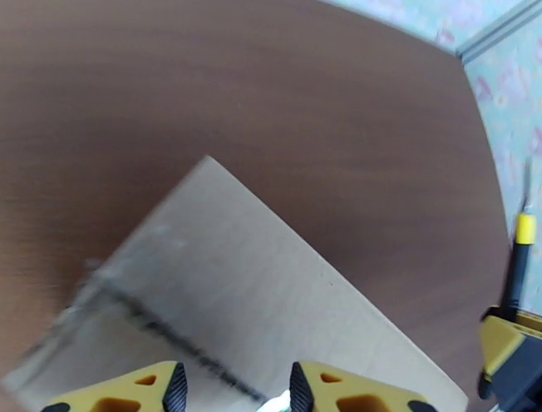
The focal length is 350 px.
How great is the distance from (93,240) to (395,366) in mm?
242

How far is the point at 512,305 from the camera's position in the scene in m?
0.194

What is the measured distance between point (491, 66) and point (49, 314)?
0.873 metres

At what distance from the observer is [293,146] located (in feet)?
1.206

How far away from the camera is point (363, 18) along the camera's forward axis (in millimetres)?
490

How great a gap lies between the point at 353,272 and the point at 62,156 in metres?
0.310

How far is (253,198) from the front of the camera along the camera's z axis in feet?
0.480

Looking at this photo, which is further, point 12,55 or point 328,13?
point 328,13

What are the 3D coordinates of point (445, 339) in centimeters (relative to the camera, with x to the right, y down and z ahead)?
(24.5, 18.3, 41.2)

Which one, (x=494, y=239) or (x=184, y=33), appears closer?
(x=184, y=33)

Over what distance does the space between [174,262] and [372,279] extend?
0.298 metres

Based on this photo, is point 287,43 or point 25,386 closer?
point 25,386

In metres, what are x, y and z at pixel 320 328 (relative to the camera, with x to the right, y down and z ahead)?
(0.022, 0.053, 0.145)

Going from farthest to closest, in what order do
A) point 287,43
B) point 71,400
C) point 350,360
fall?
1. point 287,43
2. point 350,360
3. point 71,400

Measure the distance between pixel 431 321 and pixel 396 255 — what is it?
111 millimetres

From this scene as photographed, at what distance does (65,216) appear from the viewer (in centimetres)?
25.6

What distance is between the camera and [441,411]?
0.164 metres

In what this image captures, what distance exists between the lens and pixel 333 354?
0.474 feet

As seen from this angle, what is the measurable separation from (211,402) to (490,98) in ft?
2.590

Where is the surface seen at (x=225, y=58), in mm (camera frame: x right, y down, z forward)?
(-48, -161, 358)

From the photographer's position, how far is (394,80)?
0.478 meters

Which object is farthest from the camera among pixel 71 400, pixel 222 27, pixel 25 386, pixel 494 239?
pixel 494 239

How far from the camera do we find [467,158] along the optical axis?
1.720ft
